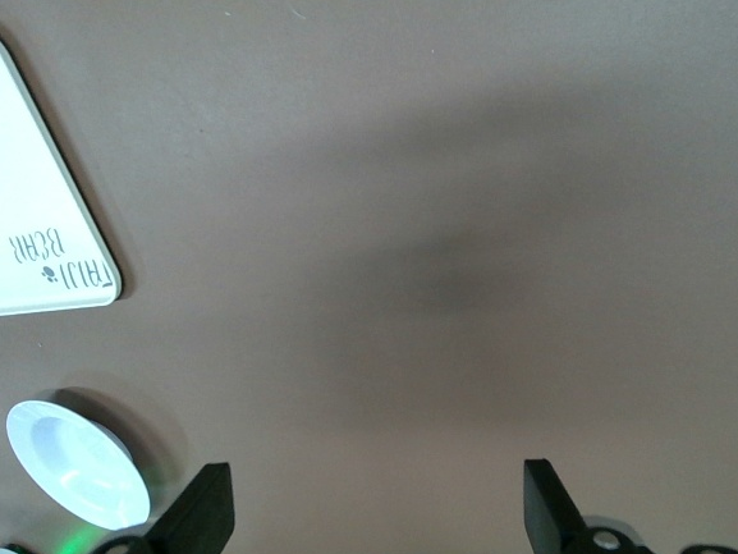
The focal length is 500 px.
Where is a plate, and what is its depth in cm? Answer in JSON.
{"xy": [83, 467], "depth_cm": 66.7}
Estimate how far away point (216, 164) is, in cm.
40.4
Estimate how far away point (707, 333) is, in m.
0.340
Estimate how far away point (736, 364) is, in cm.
34.4
